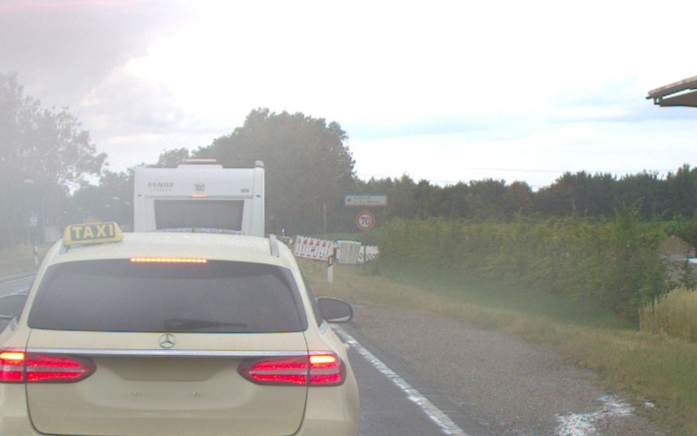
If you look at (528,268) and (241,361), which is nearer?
(241,361)

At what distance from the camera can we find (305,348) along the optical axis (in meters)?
10.7

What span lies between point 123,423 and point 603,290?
126ft

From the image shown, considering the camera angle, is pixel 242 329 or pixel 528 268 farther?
pixel 528 268

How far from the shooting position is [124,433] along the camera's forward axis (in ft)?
34.7

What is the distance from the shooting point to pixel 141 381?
418 inches

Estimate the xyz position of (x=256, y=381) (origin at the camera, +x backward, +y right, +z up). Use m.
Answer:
(-10.65, -0.41, -0.72)

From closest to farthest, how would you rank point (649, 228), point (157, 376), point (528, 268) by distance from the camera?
point (157, 376), point (649, 228), point (528, 268)

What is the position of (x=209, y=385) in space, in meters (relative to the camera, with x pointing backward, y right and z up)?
(-10.71, -0.62, -0.75)

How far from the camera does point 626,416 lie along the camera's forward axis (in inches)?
782

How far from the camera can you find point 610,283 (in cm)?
4743

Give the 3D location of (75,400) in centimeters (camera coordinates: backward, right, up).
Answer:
(-1059, -121, -80)

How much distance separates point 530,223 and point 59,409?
52423 mm

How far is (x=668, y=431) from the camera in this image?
18.1 metres

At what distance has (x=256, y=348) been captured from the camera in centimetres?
1065

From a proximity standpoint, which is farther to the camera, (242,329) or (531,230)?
(531,230)

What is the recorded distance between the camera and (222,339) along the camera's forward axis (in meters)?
10.6

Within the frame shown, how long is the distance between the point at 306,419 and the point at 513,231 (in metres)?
55.5

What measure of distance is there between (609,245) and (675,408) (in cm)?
2877

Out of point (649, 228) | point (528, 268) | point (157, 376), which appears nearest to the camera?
point (157, 376)

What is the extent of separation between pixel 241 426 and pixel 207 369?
0.98ft

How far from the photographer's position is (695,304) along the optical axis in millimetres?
37318

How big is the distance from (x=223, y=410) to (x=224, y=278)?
58cm
